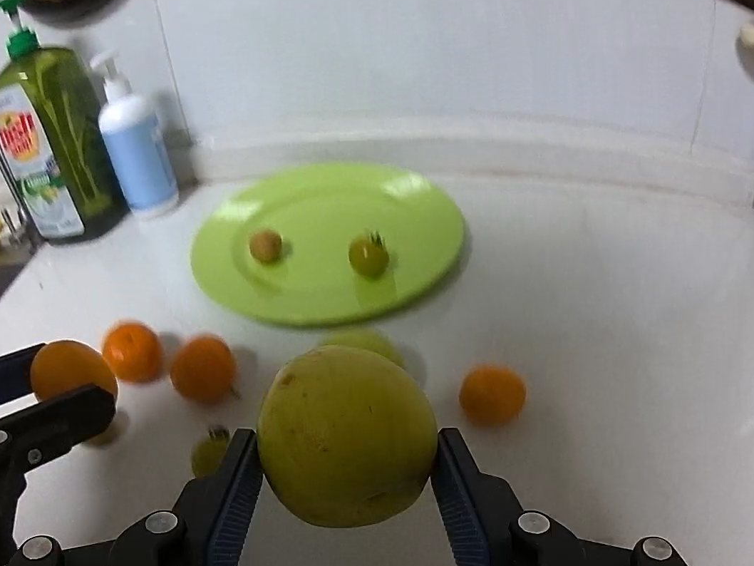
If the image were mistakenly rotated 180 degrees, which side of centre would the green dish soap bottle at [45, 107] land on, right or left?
right
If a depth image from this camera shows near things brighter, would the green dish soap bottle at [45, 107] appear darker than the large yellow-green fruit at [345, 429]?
yes
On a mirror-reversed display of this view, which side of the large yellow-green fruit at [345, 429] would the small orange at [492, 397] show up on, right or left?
left
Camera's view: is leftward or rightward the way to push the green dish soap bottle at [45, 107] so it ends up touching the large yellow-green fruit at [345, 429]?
rightward
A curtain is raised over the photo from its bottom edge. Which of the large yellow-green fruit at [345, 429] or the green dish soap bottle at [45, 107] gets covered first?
the large yellow-green fruit
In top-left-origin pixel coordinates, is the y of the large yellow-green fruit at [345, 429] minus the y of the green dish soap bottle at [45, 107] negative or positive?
positive
